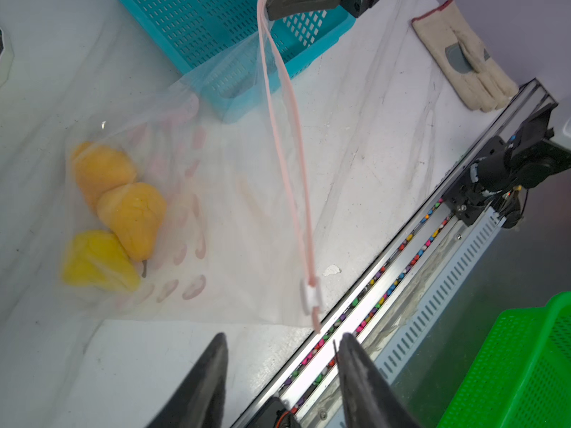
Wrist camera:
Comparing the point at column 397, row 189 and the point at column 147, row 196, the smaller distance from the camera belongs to the point at column 147, row 196.
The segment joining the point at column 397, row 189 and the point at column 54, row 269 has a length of 0.516 m.
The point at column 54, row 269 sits 0.307 m from the camera.
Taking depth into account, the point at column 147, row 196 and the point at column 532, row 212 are 0.692 m apart.
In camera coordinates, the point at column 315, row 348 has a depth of 0.349 m.
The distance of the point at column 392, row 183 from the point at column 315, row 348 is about 0.287 m.
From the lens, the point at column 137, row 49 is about 0.385 m away.
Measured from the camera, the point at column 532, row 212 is 0.468 m away.
